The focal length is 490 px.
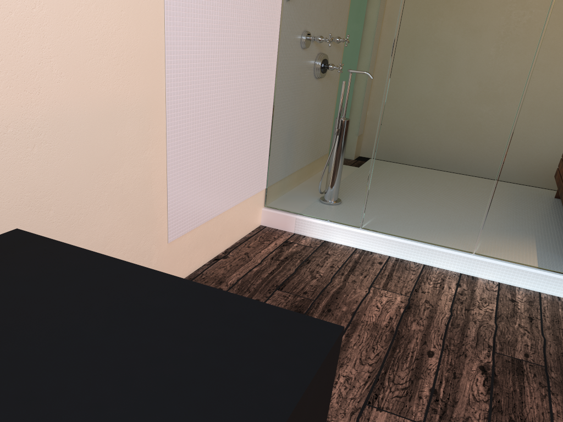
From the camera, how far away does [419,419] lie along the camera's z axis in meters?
1.77

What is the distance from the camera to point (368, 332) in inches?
88.1

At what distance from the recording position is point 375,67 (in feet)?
8.75

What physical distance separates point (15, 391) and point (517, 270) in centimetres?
267

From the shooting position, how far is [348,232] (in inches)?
121

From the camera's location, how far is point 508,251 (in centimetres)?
273

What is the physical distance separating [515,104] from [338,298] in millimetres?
1323

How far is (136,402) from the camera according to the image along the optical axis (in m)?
0.66

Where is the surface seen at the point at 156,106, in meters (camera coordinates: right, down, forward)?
(-0.51, -0.50, 1.98)

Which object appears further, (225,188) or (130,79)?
(225,188)

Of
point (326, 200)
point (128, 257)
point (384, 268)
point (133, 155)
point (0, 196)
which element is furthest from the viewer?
point (326, 200)

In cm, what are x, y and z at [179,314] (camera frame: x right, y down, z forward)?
(-18, 15, 86)

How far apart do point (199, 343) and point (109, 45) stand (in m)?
1.29

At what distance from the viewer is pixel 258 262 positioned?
2798mm

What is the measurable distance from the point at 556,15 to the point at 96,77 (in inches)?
80.9

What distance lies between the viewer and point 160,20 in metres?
1.88

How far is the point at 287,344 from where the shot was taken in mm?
806

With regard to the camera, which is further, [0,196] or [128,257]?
[128,257]

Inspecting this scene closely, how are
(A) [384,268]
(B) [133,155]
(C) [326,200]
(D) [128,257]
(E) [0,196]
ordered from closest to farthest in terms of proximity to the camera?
(E) [0,196]
(B) [133,155]
(D) [128,257]
(A) [384,268]
(C) [326,200]

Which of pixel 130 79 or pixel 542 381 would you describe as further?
pixel 542 381

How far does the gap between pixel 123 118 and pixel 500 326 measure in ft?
6.42

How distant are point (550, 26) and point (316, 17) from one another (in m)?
1.17

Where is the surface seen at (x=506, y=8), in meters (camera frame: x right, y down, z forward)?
(1.08, -1.06, 2.33)
